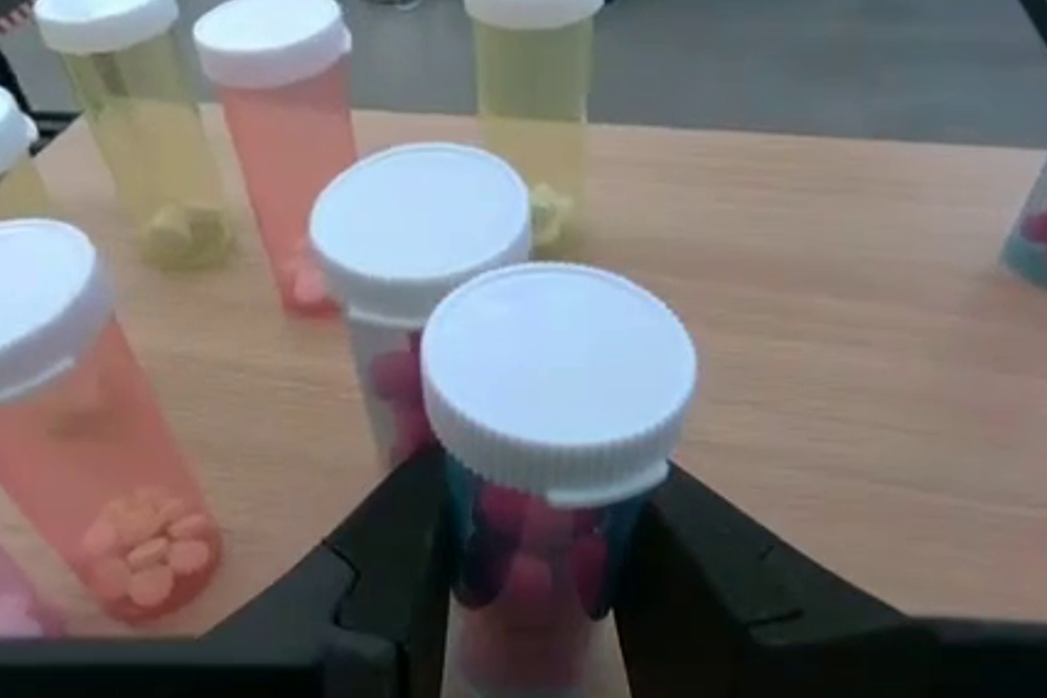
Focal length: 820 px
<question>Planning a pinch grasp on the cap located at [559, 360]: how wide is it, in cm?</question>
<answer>2.8 centimetres</answer>
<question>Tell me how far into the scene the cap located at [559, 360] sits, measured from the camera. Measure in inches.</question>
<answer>Roughly 3.3 inches.</answer>
